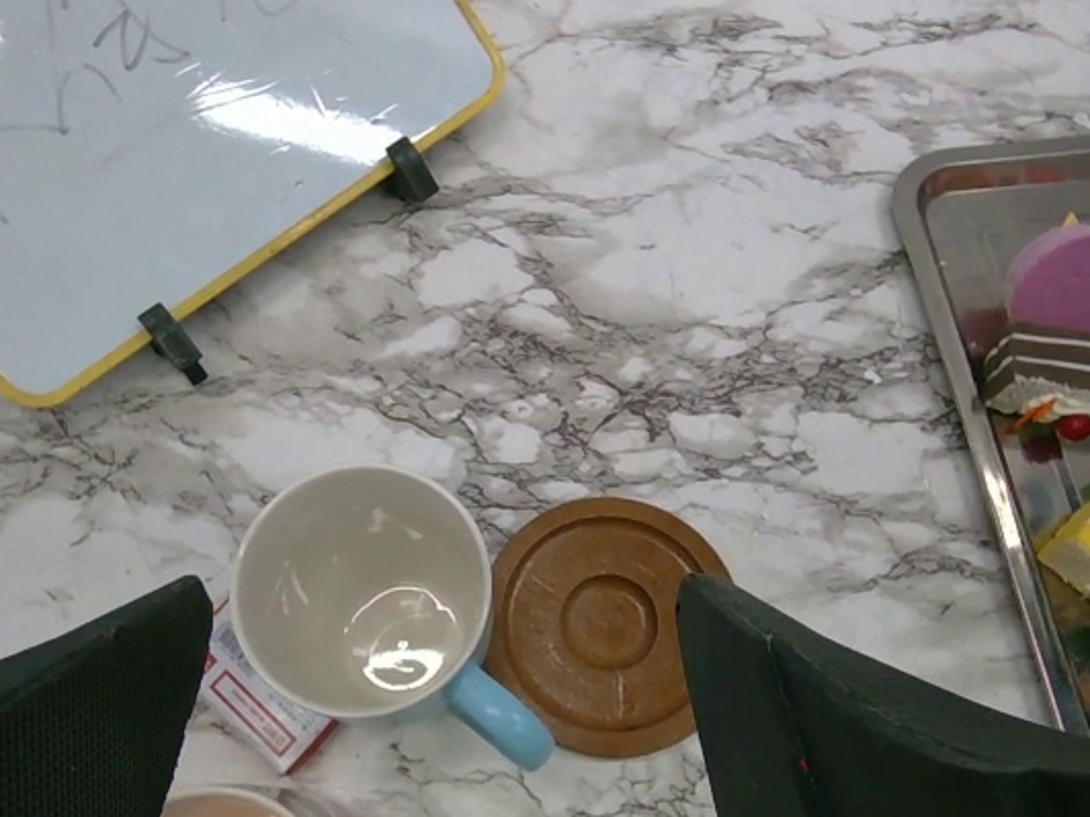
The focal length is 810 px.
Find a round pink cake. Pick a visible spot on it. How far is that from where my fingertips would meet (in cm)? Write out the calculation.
Where the fingertips would meet: pixel (443, 594), depth ≈ 14.9 cm
Round pink cake: pixel (1070, 279), depth ≈ 34.9 cm
Forward = object depth − fingertip depth = 34.9 − 14.9 = 20.0 cm
Right of the fingertips ≈ 26.5 cm
Down from the fingertips ≈ -11.3 cm
Distance = √(forward² + right² + down²) = √(20.0² + 26.5² + (-11.3)²) = 35.1 cm
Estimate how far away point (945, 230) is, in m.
0.405
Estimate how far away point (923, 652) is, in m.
0.332
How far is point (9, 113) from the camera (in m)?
0.353
